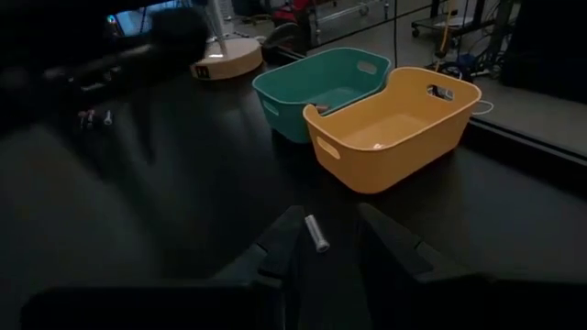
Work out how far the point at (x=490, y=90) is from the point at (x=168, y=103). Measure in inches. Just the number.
86
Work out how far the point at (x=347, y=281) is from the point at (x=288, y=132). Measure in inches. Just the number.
7
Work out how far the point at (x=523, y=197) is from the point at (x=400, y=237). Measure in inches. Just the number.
9
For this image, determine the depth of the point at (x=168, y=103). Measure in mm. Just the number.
488
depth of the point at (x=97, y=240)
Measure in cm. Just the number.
27
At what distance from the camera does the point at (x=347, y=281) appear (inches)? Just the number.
8
